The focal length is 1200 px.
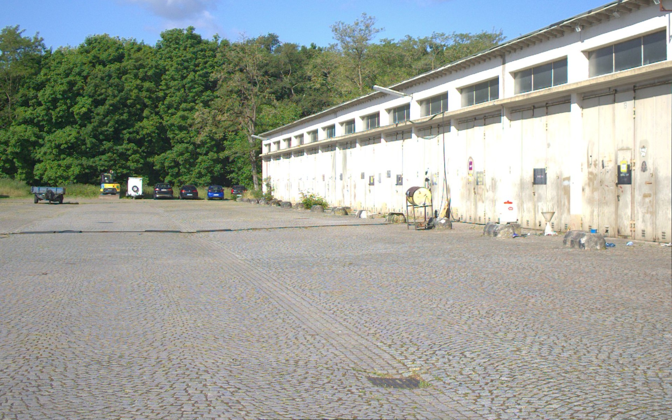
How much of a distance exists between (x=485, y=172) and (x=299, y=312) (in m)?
27.1

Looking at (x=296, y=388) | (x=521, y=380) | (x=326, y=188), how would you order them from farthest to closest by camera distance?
(x=326, y=188) → (x=521, y=380) → (x=296, y=388)

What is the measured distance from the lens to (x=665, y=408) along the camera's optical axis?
27.2ft

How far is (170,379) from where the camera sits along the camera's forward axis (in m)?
9.30

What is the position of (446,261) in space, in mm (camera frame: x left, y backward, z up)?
(-2096, -22282, -1034)

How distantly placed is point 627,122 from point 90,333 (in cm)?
1998

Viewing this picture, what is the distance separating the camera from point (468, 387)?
9.49m

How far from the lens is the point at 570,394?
897cm

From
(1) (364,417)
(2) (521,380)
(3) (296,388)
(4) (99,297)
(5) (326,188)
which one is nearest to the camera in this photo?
(1) (364,417)

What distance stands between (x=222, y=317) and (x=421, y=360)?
12.4ft

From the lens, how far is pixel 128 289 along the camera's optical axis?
1700 centimetres

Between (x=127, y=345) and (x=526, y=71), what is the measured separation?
27580 mm

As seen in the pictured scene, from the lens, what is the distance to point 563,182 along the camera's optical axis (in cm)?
3368

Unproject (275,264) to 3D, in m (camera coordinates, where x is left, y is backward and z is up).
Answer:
(1.11, -23.08, -1.12)

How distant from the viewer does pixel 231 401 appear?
846 centimetres

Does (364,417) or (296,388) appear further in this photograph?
(296,388)

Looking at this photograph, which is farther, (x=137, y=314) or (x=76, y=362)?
(x=137, y=314)

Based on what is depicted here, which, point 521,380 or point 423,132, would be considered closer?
point 521,380

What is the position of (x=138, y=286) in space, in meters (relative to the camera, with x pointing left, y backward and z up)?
(2.86, -17.49, -1.17)

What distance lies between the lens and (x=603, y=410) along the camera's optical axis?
8369 mm

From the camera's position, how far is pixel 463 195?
43.4 m

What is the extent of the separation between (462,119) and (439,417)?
35697 mm

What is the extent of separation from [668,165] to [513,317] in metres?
14.6
